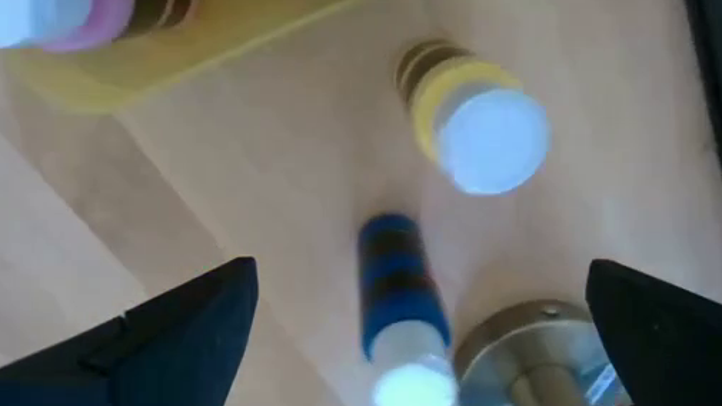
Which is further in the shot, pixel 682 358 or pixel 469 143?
pixel 469 143

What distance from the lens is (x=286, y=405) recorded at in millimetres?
284

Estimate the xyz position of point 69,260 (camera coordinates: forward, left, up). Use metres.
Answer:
(0.239, 0.146, -0.029)

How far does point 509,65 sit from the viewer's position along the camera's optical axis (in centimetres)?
20.1

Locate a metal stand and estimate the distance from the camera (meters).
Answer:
(529, 373), 0.251 meters

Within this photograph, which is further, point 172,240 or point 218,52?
point 172,240

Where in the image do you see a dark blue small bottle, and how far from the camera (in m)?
(401,320), 0.163 m

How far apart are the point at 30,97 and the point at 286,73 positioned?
0.361 ft

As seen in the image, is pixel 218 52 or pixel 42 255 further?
pixel 42 255

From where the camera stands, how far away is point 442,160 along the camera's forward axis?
0.118m

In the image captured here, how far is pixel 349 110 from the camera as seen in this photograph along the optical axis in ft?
0.686

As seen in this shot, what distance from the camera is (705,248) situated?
0.243 meters

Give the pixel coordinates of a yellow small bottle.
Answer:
(479, 120)

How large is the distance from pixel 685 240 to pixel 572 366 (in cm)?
9.2

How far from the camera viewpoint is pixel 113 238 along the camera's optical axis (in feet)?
0.768

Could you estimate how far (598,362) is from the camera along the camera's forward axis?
0.252 meters

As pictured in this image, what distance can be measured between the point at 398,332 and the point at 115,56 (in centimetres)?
16.1

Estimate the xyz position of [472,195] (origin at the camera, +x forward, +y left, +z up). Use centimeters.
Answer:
(22.8, -5.5, 0.4)

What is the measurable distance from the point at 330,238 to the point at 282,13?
107 mm

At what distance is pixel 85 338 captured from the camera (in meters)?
0.070
